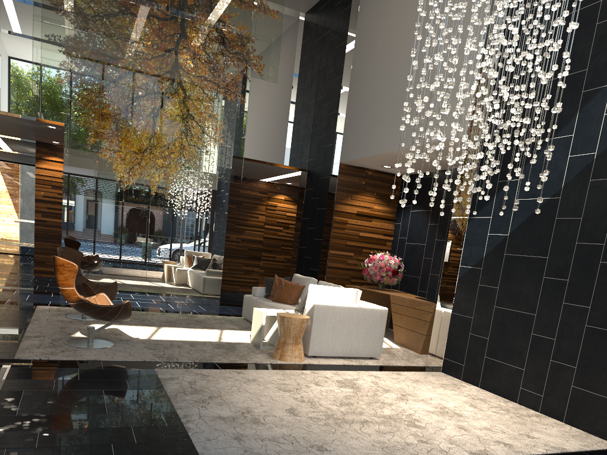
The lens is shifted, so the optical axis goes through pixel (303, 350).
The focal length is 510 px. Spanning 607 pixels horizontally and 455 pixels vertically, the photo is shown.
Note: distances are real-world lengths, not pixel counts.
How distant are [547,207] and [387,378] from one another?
7.56ft

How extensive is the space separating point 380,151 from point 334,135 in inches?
67.3

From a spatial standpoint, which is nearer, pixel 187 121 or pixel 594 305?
pixel 594 305

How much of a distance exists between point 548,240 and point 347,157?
4581 mm

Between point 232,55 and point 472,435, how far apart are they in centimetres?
724

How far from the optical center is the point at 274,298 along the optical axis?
310 inches

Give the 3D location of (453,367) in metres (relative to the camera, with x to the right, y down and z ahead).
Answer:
(1.78, 0.20, 6.08)

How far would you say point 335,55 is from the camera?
9.11 m

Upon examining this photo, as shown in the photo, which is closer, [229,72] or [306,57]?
[229,72]

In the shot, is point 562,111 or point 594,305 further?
point 562,111

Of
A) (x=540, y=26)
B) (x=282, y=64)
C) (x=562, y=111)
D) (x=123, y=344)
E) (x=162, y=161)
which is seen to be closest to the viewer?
(x=540, y=26)

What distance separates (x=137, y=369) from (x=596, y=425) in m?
4.11

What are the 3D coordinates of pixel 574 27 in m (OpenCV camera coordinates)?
(2.07, -2.47, 3.91)

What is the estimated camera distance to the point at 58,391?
12.9ft

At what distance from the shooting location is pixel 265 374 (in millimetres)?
5125

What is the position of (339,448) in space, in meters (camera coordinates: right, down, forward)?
(0.24, 0.66, 3.43)

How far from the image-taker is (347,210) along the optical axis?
357 inches

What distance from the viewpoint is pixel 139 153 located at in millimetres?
7961

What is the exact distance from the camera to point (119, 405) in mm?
3769

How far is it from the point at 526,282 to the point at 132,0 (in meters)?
6.90

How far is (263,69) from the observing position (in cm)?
841

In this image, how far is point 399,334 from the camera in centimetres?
792

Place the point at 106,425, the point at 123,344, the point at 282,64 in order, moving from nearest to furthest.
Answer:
the point at 106,425 < the point at 123,344 < the point at 282,64
